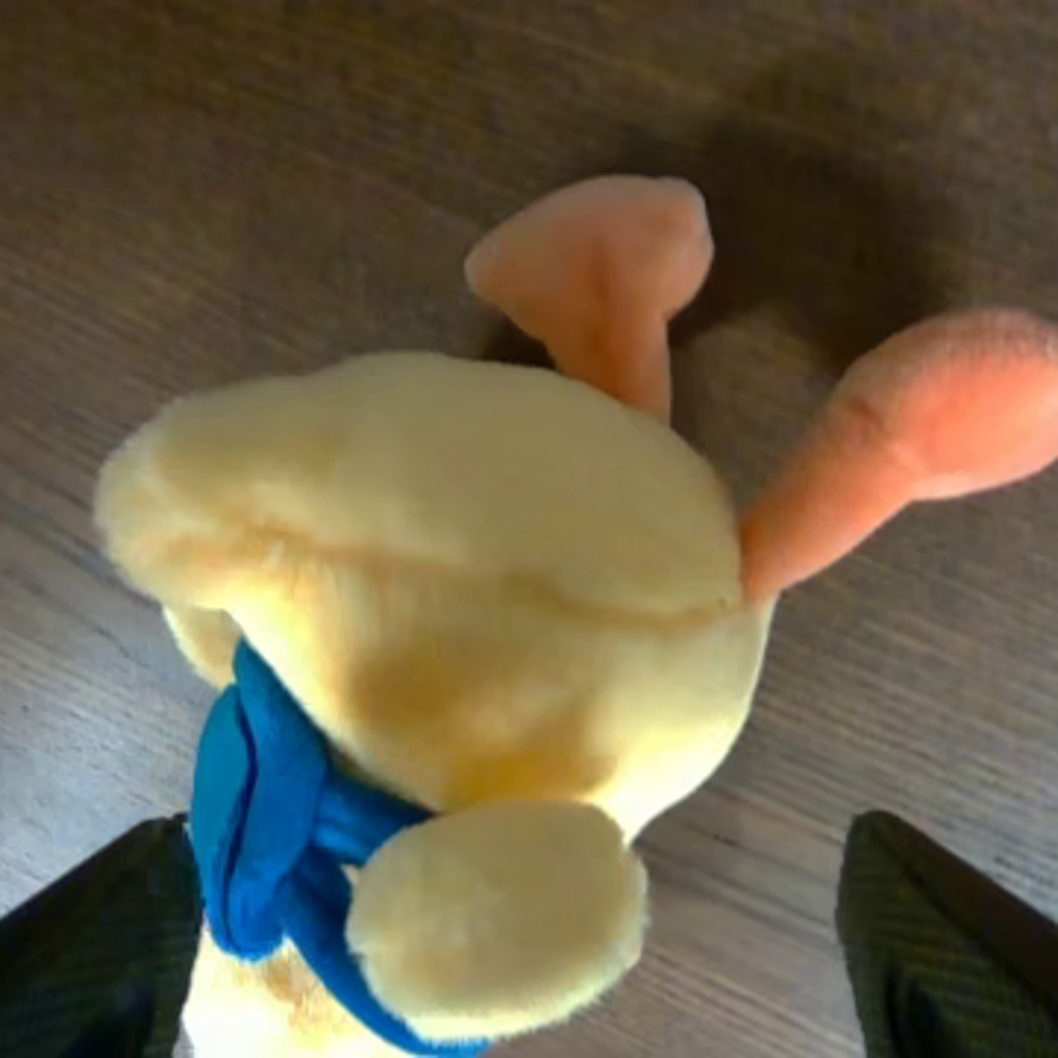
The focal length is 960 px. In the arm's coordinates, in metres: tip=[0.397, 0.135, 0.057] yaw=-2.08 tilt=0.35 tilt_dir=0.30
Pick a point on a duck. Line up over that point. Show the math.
Duck: pixel (465, 630)
Spot straight below the gripper: (520, 869)
Offset right in the picture ≈ -0.009 m
Offset up in the picture ≈ 0.022 m
Picture right, in the arm's axes = (cos(yaw), sin(yaw)) = (cos(-2.08), sin(-2.08)) = (-0.487, -0.873)
Picture up, in the arm's axes = (-sin(yaw), cos(yaw)) = (0.873, -0.487)
Move = offset right * picture right + offset up * picture up = -0.009 * (-0.487, -0.873) + 0.022 * (0.873, -0.487) = (0.024, -0.003) m
Target = tip + move = (0.397, 0.135) + (0.024, -0.003) = (0.421, 0.132) m
Length of the move = sqrt(0.024^2 + (-0.003)^2) = 0.024 m
Lined up to begin with (within 0.02 m)? 0.024 >= 0.02, so no
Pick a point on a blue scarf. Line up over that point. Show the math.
Blue scarf: pixel (274, 827)
Spot straight below the gripper: (520, 869)
Offset right in the picture ≈ -0.032 m
Offset up in the picture ≈ -0.005 m (measured parallel to the ground, though from here the point appears above the landing spot)
Picture right, in the arm's axes = (cos(yaw), sin(yaw)) = (cos(-2.08), sin(-2.08)) = (-0.487, -0.873)
Picture up, in the arm's axes = (-sin(yaw), cos(yaw)) = (0.873, -0.487)
Move = offset right * picture right + offset up * picture up = -0.032 * (-0.487, -0.873) + (-0.005) * (0.873, -0.487) = (0.011, 0.030) m
Target = tip + move = (0.397, 0.135) + (0.011, 0.030) = (0.408, 0.165) m
Length of the move = sqrt(0.011^2 + 0.030^2) = 0.032 m
Lined up to begin with (within 0.02 m)? 0.032 >= 0.02, so no
